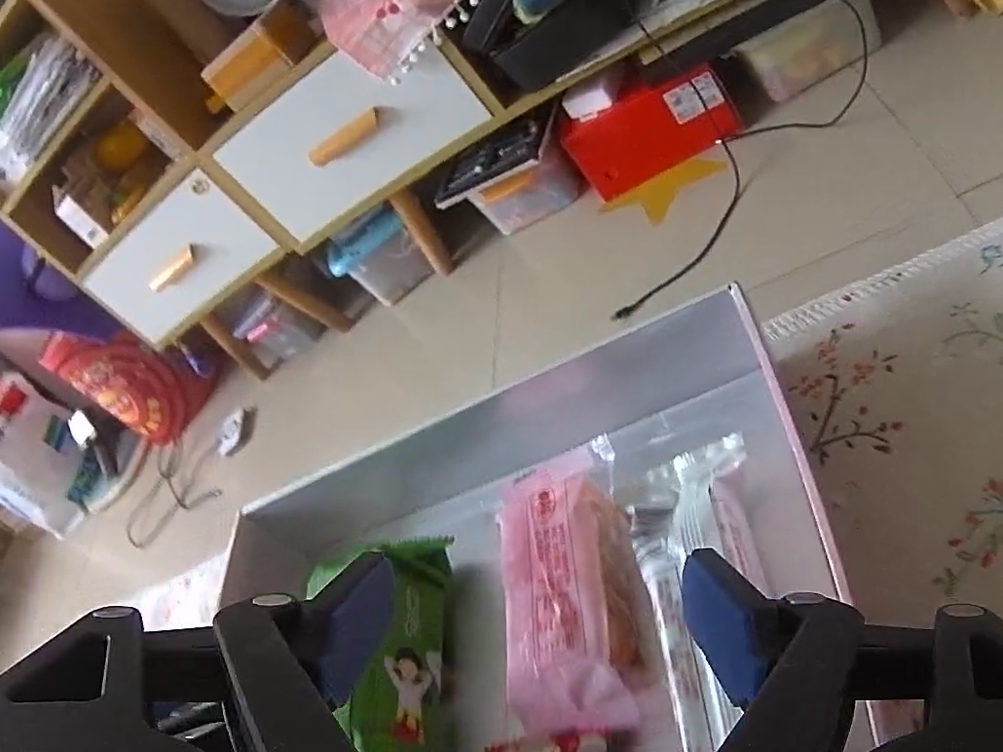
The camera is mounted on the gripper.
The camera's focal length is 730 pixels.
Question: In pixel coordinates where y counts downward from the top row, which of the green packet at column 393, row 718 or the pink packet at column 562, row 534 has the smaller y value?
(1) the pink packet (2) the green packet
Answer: 1

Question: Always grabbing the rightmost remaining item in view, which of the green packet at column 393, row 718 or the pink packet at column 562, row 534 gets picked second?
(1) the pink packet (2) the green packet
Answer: 2

